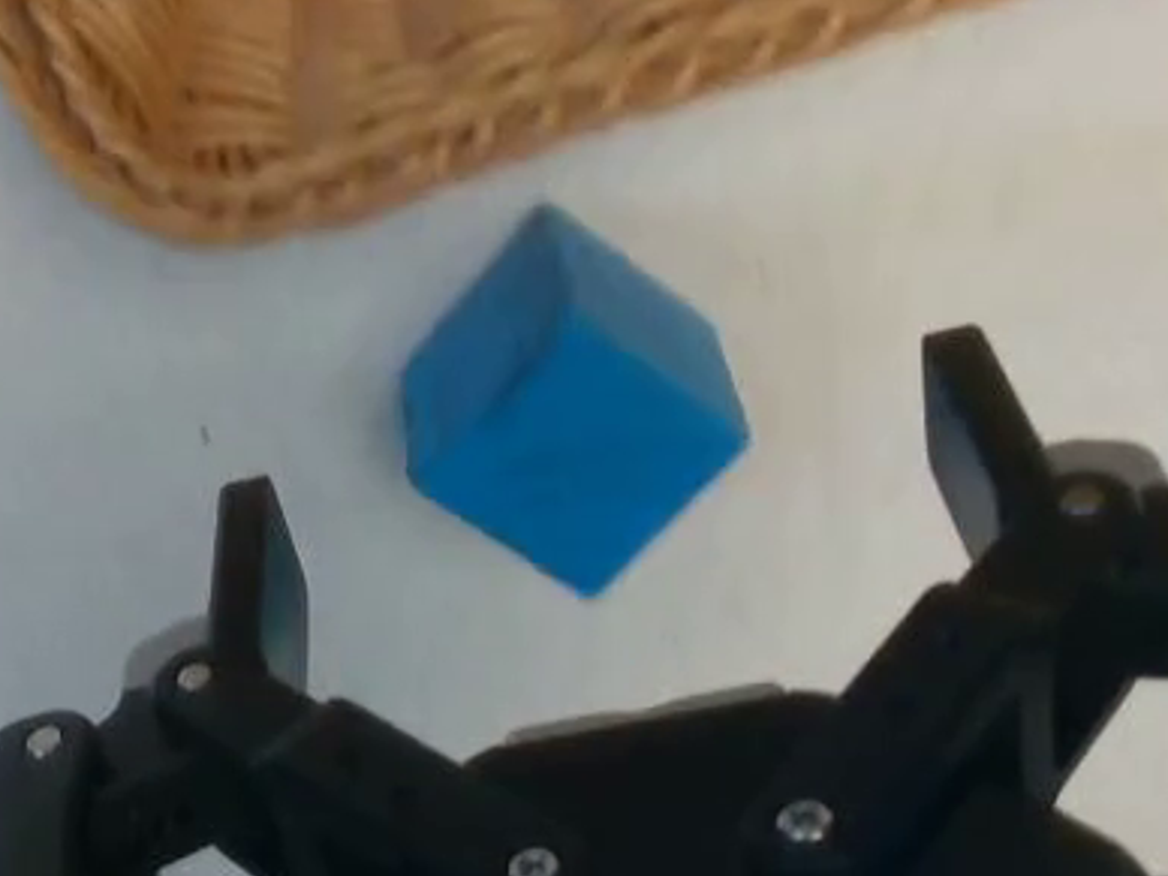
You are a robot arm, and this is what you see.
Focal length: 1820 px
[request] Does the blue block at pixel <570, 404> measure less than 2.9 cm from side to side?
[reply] no
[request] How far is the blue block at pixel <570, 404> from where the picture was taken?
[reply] 13.8 in
